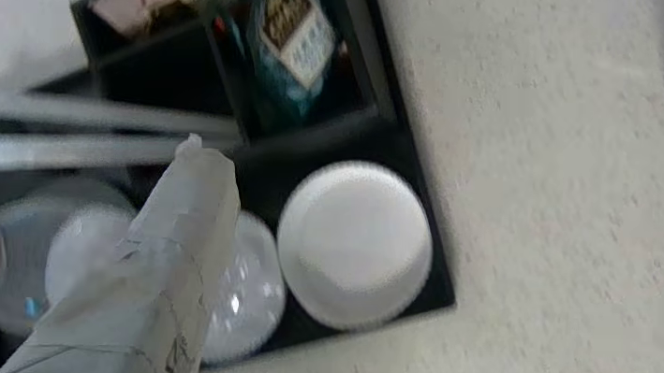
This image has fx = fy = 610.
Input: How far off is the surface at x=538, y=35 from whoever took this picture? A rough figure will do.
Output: about 374 mm
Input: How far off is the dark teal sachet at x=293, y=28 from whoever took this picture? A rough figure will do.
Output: about 330 mm
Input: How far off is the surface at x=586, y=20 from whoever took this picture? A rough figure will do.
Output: about 364 mm
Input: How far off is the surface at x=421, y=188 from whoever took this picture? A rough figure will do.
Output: about 382 mm
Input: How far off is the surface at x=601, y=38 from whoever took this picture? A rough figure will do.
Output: about 359 mm
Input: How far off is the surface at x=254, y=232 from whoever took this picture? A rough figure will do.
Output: about 407 mm
